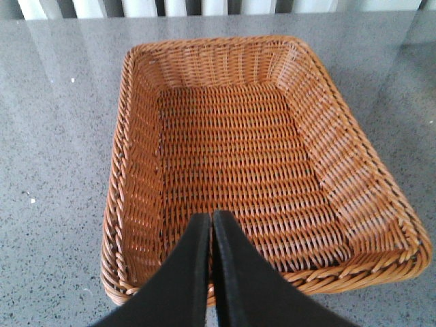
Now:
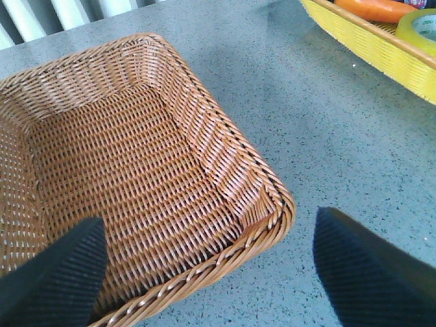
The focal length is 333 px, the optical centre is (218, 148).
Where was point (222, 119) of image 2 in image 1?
[359, 138]
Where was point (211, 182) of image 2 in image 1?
[325, 196]
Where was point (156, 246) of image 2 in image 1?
[260, 237]
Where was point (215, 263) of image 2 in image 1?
[338, 275]
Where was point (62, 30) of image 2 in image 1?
[201, 15]
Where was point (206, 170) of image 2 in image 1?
[321, 183]
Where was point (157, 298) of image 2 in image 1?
hidden
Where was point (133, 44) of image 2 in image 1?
[276, 44]
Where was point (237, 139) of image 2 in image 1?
[374, 162]
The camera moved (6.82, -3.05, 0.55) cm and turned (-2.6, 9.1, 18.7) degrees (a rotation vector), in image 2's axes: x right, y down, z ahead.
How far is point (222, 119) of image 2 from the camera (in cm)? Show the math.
Match in image 1: (359, 138)
Lens distortion: small
Without the rotation = (359, 138) rotated by (2.6, -9.1, -18.7) degrees = (289, 90)
Parallax in x = 289 - 222 = 67 px
Pixels from centre = 289 - 218 = 71 px
Depth = (focal length × move right - pixels from centre × move ahead) / parallax = (333 × 6.82 - 71 × 0.55) / 67 = (2271.06 - 39.05) / 67 = 2232.01 / 67 = 33.3 cm
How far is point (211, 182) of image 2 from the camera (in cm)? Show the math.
Match in image 1: (325, 196)
Lens distortion: small
Without the rotation = (325, 196) rotated by (2.6, -9.1, -18.7) degrees = (276, 152)
Parallax in x = 276 - 211 = 65 px
Pixels from centre = 276 - 218 = 58 px
Depth = (focal length × move right - pixels from centre × move ahead) / parallax = (333 × 6.82 - 58 × 0.55) / 65 = (2271.06 - 31.9) / 65 = 2239.16 / 65 = 34.4 cm
